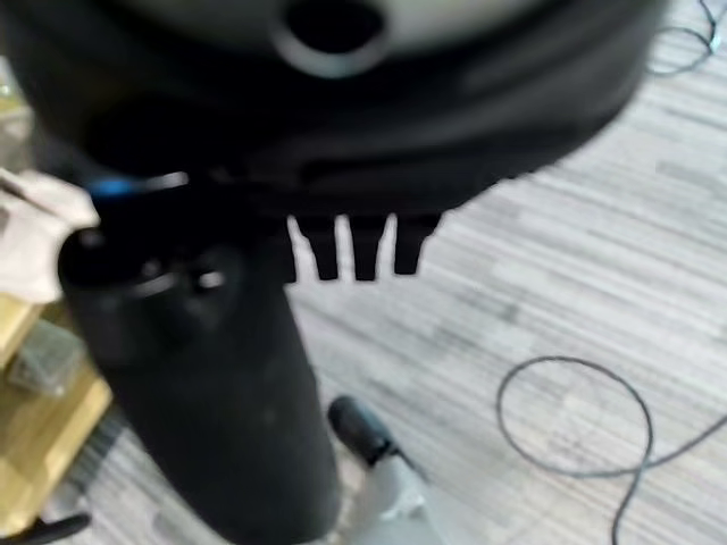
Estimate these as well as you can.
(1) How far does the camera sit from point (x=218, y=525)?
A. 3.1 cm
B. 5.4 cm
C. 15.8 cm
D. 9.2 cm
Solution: D.
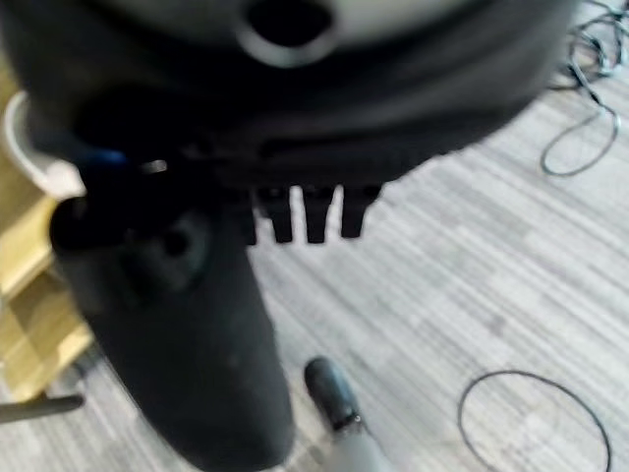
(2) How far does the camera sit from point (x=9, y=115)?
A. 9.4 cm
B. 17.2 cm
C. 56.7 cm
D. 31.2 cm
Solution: D.
